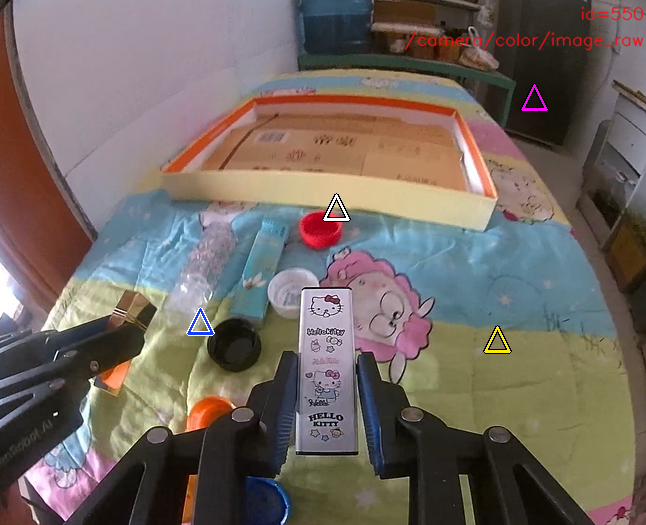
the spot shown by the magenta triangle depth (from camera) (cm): 131.7
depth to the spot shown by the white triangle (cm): 22.8
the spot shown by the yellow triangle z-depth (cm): 14.6
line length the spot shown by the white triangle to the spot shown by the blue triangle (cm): 13.5
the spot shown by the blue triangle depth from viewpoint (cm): 16.9
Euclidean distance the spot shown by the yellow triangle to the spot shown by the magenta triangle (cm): 214.4
